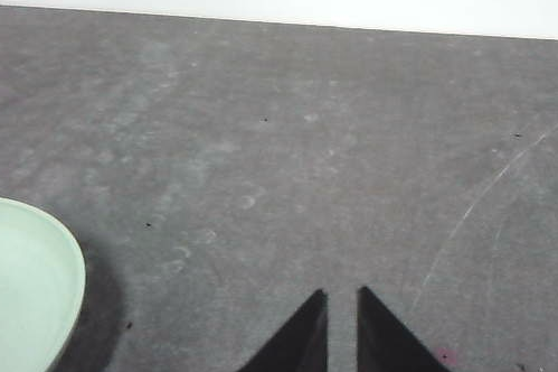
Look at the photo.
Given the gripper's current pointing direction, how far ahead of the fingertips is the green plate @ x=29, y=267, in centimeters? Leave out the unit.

14.0

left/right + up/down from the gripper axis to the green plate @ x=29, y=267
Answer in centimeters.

17.2 left and 7.1 down

